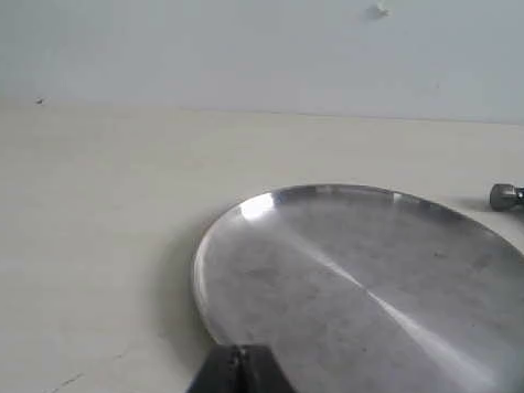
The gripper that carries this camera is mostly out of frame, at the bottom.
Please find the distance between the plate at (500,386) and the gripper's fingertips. 274 millimeters
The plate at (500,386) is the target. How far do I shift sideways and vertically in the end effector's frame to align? 161 millimeters right, then 129 millimeters down
